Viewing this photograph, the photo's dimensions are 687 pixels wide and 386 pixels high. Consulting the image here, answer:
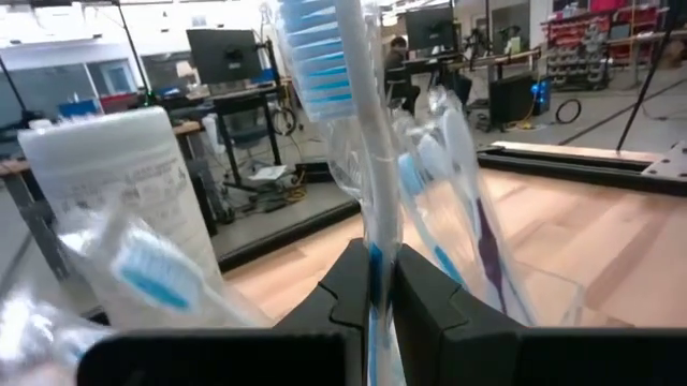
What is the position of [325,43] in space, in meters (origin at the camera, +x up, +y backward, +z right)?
(0.037, -0.084, -0.005)

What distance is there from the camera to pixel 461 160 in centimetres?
19.6

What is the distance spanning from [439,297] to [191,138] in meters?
3.33

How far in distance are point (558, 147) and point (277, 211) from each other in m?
2.55

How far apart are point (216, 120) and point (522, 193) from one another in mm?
3319

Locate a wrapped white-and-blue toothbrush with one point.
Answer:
(365, 161)

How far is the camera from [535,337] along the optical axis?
3.5 centimetres

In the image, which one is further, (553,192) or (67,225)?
(553,192)

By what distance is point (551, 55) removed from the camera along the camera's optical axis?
454.5 cm

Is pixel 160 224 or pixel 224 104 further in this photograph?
pixel 224 104

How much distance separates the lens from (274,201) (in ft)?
10.48

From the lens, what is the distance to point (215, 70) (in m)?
2.99

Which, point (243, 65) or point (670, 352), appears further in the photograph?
point (243, 65)

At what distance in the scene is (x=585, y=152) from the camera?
1.974 feet

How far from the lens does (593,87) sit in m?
4.49

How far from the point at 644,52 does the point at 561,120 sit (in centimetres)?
163.6

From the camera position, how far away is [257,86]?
3458 mm

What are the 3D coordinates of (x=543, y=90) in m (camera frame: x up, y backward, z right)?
(1.268, -4.136, 2.363)
